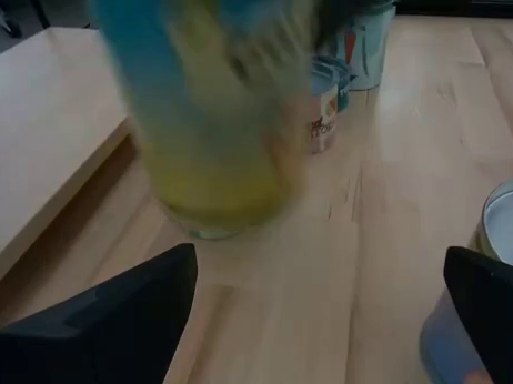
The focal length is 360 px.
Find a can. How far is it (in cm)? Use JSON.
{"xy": [324, 79], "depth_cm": 30.3}
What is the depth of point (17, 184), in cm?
23.1
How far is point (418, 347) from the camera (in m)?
0.20
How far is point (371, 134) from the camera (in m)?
0.34
